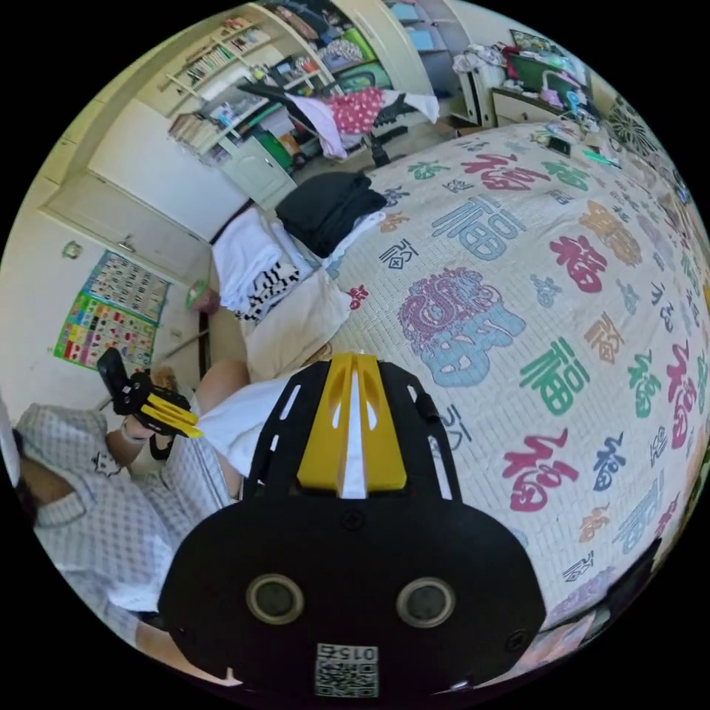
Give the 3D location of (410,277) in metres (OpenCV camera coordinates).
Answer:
(0.087, -0.133, 0.313)

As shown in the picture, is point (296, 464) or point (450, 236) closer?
point (296, 464)

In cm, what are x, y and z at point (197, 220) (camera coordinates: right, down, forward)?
(-166.9, -146.1, 149.4)

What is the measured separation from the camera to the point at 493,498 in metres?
0.194

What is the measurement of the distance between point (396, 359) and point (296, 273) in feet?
0.853

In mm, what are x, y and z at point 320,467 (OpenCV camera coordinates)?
(-12, 35, 63)

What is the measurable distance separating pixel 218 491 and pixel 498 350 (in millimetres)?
545

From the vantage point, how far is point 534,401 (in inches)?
7.98

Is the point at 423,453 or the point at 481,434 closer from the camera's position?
the point at 423,453

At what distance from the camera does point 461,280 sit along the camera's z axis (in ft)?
0.914

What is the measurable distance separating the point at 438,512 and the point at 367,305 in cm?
32.0

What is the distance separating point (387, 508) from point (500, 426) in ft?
0.801

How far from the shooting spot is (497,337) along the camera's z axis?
0.793ft

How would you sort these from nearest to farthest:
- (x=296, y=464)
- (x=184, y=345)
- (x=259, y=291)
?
(x=296, y=464)
(x=259, y=291)
(x=184, y=345)

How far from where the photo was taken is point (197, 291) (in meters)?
1.228

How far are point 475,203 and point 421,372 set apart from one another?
34.2 cm

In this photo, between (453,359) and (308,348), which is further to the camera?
(308,348)

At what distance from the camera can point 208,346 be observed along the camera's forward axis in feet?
4.430

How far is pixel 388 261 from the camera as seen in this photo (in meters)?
0.337

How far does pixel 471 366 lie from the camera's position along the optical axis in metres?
0.249

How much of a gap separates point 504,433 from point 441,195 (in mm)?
440

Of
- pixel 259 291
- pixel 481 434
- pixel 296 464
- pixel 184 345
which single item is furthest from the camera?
pixel 184 345

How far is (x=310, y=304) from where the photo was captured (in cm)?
35.7
